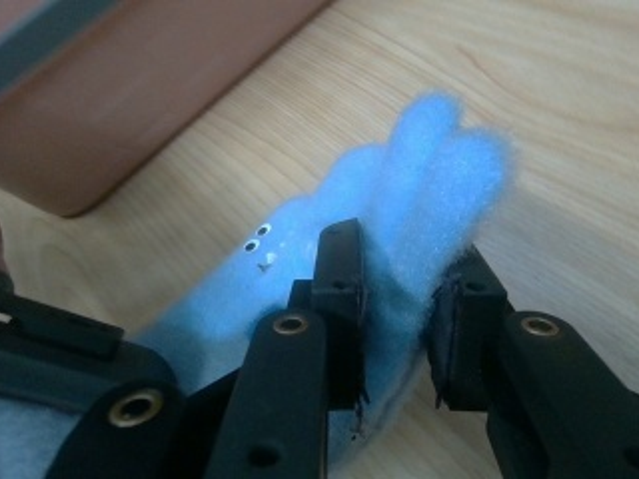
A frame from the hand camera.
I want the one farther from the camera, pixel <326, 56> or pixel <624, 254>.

pixel <326, 56>

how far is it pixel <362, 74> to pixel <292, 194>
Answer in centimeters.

8 cm or so.

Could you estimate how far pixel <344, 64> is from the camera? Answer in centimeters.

24 cm, roughly.

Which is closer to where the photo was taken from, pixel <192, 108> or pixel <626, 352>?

Pretty sure it's pixel <626, 352>.

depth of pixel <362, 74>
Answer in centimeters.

Close to 23 cm.

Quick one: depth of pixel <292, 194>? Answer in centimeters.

Close to 21 cm.

